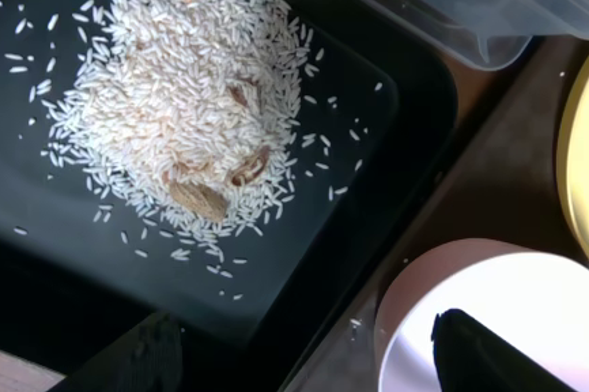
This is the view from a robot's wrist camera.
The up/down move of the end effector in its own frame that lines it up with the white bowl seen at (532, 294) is 0.078 m down.
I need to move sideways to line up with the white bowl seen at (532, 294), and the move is 0.116 m right.
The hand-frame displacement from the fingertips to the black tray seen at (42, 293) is 0.121 m left, 0.066 m down and 0.089 m forward.
